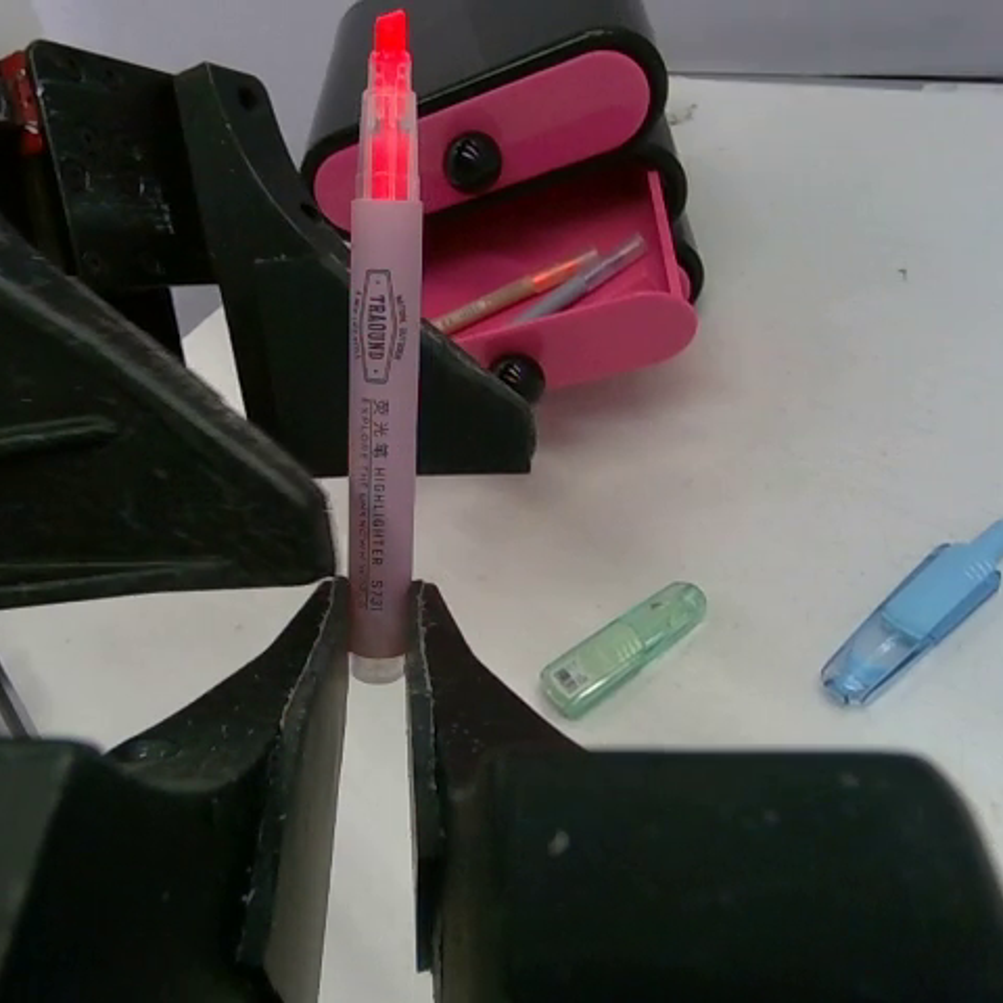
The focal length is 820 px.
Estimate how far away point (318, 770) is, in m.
0.094
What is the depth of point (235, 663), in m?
0.480
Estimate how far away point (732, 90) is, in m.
0.636
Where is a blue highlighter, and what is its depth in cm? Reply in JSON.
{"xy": [920, 613], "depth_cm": 32.8}
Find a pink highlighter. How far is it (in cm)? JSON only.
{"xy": [379, 418], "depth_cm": 13.0}
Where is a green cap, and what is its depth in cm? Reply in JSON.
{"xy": [623, 648], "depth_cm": 37.3}
